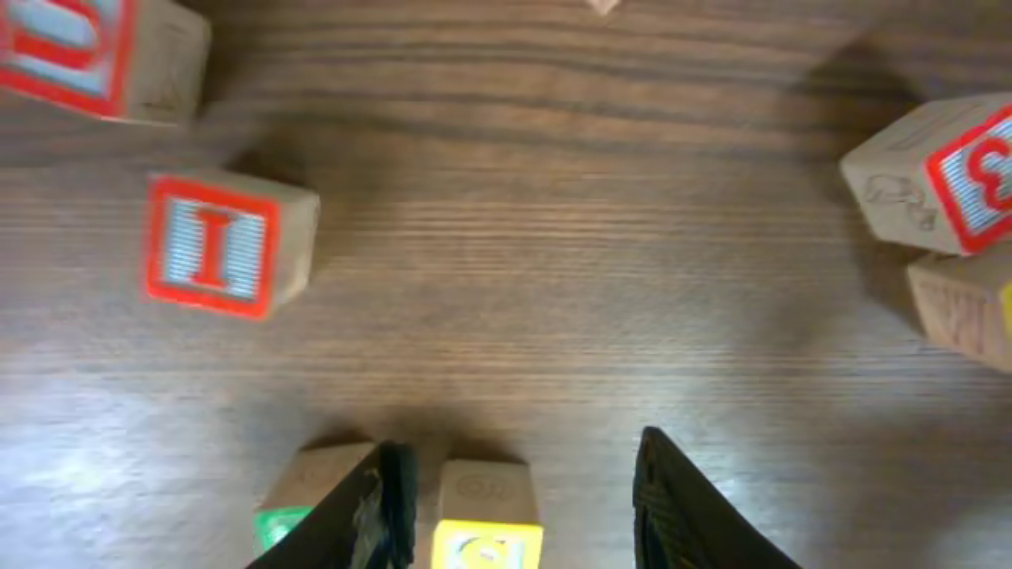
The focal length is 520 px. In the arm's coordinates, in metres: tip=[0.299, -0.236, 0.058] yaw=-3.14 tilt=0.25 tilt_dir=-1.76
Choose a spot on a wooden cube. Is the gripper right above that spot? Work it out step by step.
Wooden cube: at (490, 531)
Where the gripper would land: (493, 345)
Offset right in the picture ≈ -0.001 m
Offset up in the picture ≈ -0.045 m
Picture right, in the arm's axes = (cos(yaw), sin(yaw)) = (cos(-3.14), sin(-3.14)) = (-1.000, -0.002)
Picture up, in the arm's axes = (-sin(yaw), cos(yaw)) = (0.002, -1.000)
Move = offset right × picture right + offset up × picture up = -0.001 × (-1.000, -0.002) + (-0.045) × (0.002, -1.000) = (0.001, 0.045) m
New position = tip + move = (0.299, -0.236) + (0.001, 0.045) = (0.300, -0.191) m
Length of the move = √(0.001² + 0.045²) = 0.045 m
Lined up (within 0.02 m)? 0.045 ≥ 0.02, so no
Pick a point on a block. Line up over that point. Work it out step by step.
Block: at (928, 173)
Where the gripper would land: (493, 345)
Offset right in the picture ≈ 0.106 m
Offset up in the picture ≈ 0.056 m
Picture right, in the arm's axes = (cos(yaw), sin(yaw)) = (cos(-3.14), sin(-3.14)) = (-1.000, -0.002)
Picture up, in the arm's axes = (-sin(yaw), cos(yaw)) = (0.002, -1.000)
Move = offset right × picture right + offset up × picture up = 0.106 × (-1.000, -0.002) + 0.056 × (0.002, -1.000) = (-0.106, -0.056) m
New position = tip + move = (0.299, -0.236) + (-0.106, -0.056) = (0.193, -0.292) m
Length of the move = √((-0.106)² + (-0.056)²) = 0.120 m
Lined up to begin with (within 0.02 m)? 0.120 ≥ 0.02, so no
